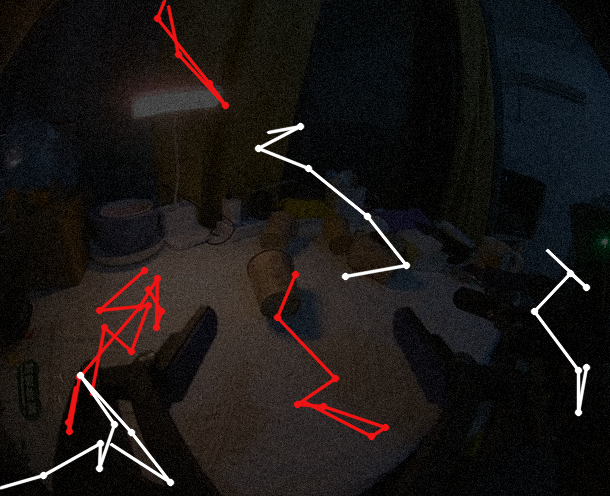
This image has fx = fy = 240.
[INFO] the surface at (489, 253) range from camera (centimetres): 44.3
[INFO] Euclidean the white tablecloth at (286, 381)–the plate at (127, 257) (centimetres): 33.7
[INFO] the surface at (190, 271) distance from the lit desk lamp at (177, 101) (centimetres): 28.4
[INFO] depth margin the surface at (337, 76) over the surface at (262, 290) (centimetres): 37.2
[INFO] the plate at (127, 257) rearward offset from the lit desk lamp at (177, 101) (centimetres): 5.7
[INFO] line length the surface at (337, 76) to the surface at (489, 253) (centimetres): 73.6
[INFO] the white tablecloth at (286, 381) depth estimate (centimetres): 21.1
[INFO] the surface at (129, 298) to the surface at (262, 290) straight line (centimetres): 20.6
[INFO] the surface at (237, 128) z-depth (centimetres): 47.3
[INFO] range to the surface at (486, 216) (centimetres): 94.0
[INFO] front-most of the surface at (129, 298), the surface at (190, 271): surface at (129, 298)
